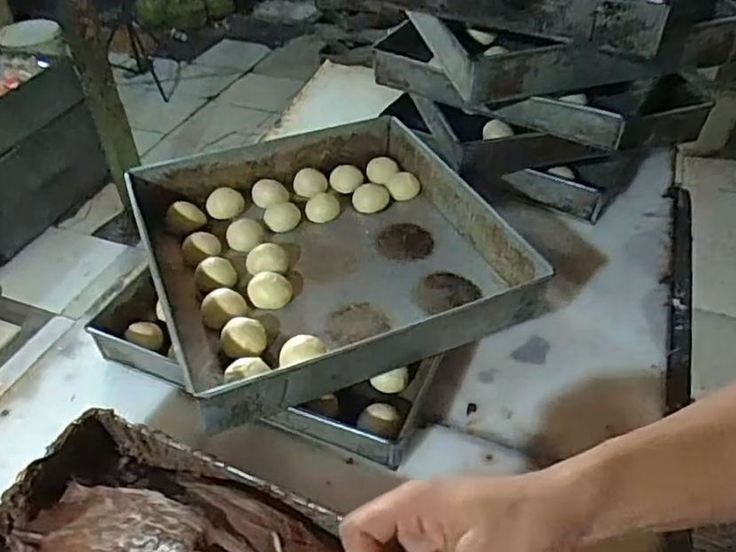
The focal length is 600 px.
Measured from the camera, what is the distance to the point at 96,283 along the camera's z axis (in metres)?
2.105

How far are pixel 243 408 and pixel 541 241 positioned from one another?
57.0 cm

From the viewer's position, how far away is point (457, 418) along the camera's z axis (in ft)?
2.266

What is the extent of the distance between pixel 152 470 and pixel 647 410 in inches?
21.80

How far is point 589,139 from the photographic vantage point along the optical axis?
887 millimetres

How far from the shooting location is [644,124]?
0.922 m

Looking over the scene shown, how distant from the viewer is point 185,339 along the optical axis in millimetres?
699

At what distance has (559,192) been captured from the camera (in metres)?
0.953

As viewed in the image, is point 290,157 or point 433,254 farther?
point 290,157

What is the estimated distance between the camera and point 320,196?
0.867m

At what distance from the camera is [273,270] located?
0.749 metres

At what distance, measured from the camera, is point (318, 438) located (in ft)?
2.096

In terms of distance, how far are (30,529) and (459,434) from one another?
0.429 m

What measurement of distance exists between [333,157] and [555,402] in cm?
49.1

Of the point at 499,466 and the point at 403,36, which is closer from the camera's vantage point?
the point at 499,466

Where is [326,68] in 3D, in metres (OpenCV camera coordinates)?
(-0.091, -0.456, 1.313)

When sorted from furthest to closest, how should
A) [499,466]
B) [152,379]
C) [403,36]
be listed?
[403,36]
[152,379]
[499,466]

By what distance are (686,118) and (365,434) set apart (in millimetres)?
723

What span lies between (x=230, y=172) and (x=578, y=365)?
0.547m

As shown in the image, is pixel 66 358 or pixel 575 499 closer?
pixel 575 499

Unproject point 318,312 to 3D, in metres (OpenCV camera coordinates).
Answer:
(-0.059, 0.044, 0.720)

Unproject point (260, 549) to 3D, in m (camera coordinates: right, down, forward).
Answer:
(-0.092, 0.233, 0.509)

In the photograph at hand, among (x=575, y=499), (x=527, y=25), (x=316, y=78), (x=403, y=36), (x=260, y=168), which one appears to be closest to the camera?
(x=575, y=499)
